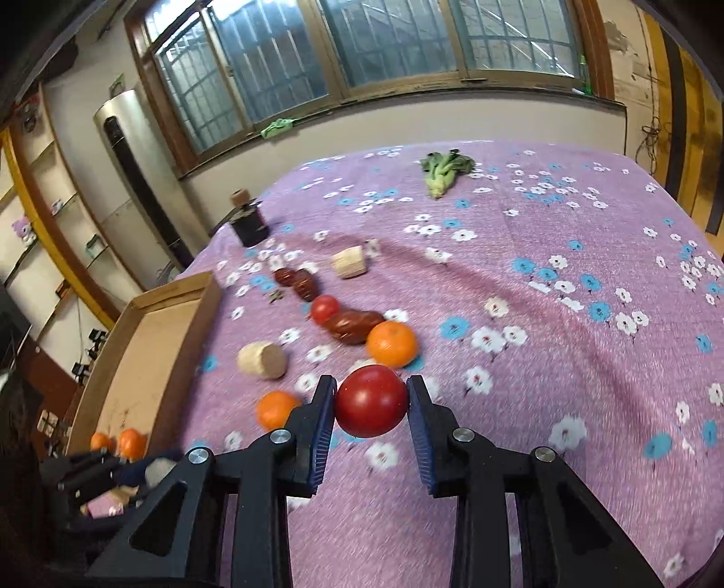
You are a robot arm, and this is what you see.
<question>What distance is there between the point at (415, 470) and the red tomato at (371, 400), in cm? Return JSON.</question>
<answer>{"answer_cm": 8.4}</answer>
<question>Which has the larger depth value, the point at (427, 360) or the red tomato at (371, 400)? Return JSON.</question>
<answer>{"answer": "point at (427, 360)"}</answer>
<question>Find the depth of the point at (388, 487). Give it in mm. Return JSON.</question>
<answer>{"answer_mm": 147}</answer>
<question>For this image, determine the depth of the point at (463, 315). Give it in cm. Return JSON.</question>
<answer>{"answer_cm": 22.1}</answer>
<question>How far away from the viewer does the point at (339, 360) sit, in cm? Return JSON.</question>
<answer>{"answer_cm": 22.5}</answer>
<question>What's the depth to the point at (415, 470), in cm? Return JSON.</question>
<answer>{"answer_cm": 15.1}</answer>
